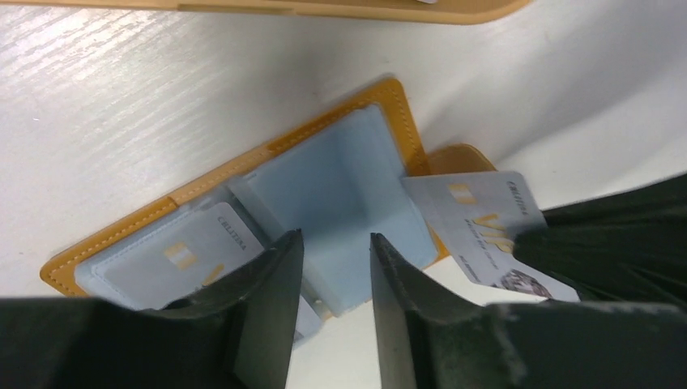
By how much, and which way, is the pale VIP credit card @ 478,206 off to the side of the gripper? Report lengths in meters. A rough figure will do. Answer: right by 0.06
